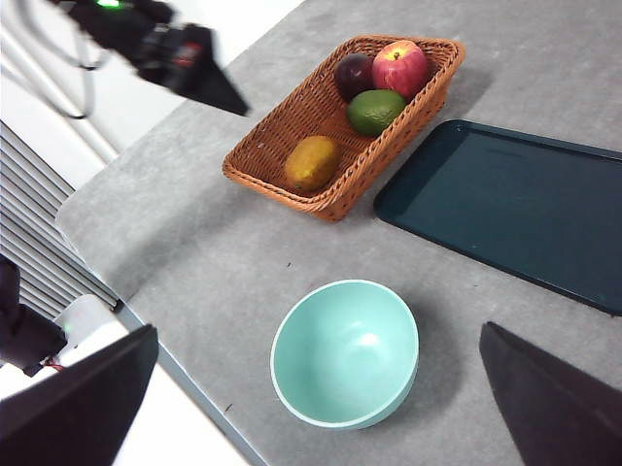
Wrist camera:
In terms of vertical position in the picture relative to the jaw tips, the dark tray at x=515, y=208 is further up.
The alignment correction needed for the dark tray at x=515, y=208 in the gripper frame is 188 millimetres right and 59 millimetres down.
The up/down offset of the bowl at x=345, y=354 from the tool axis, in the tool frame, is 170 millimetres down.
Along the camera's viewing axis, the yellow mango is 504 millimetres out.
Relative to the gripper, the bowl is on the right.
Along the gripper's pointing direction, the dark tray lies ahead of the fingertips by 296 millimetres.
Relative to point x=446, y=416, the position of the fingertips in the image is higher.
